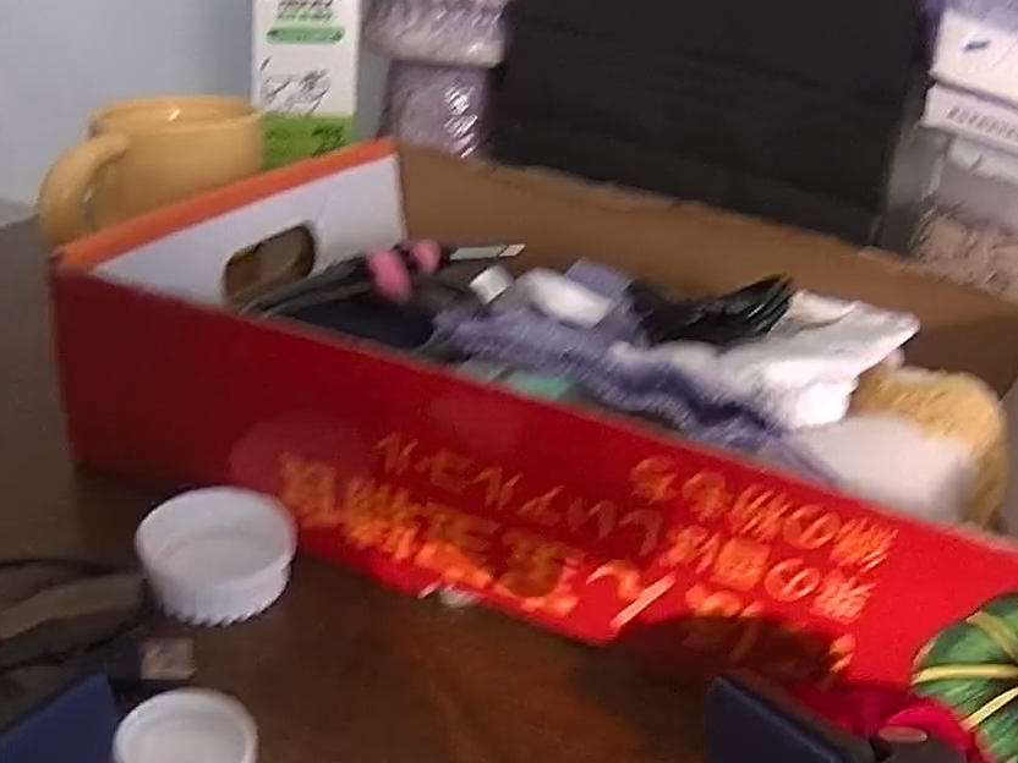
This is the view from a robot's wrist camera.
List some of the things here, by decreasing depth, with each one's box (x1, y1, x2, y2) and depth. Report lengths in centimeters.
yellow mug: [38, 95, 263, 248]; 41.8 cm
white bottle cap: [136, 488, 296, 625]; 23.3 cm

